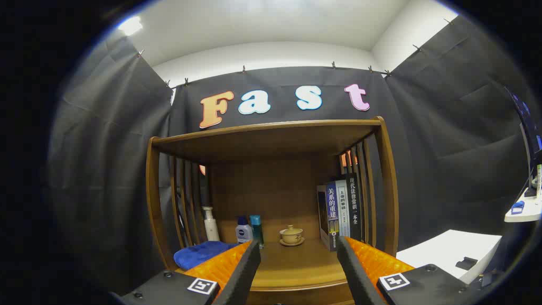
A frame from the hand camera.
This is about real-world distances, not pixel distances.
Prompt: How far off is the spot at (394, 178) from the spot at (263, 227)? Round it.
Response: The actual distance between the spot at (263, 227) and the spot at (394, 178) is close to 52 centimetres.

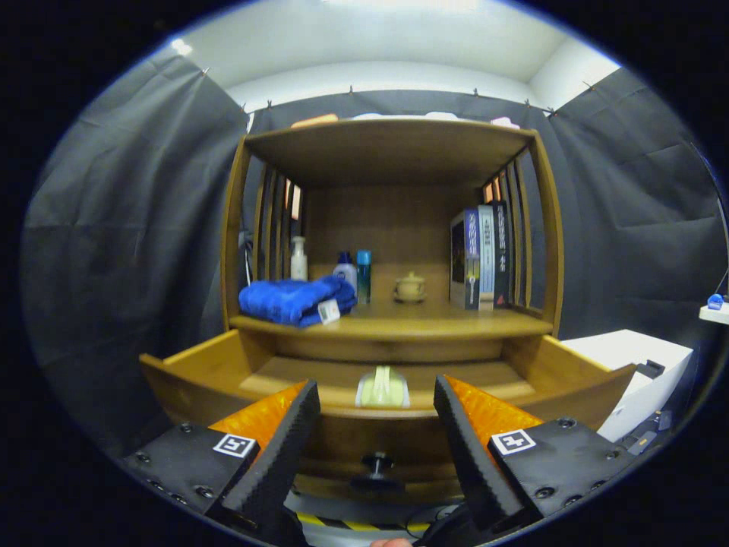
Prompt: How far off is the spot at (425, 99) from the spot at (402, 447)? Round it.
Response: The actual distance between the spot at (402, 447) and the spot at (425, 99) is close to 170 centimetres.

